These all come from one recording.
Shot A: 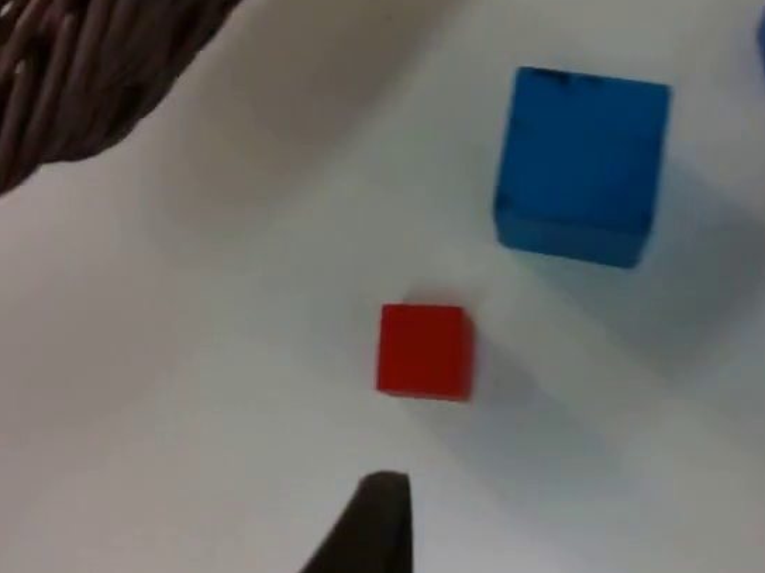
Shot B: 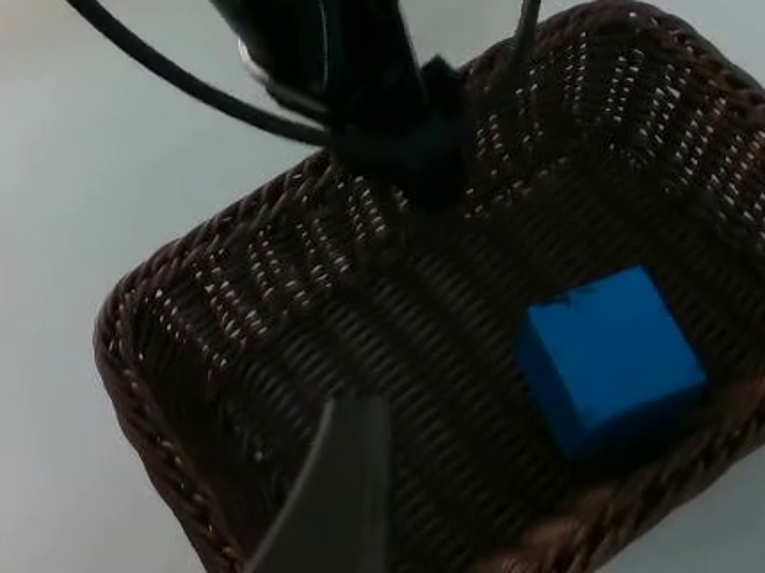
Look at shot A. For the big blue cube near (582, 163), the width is 0.05m.
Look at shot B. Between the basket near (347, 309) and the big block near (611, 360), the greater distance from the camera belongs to the basket.
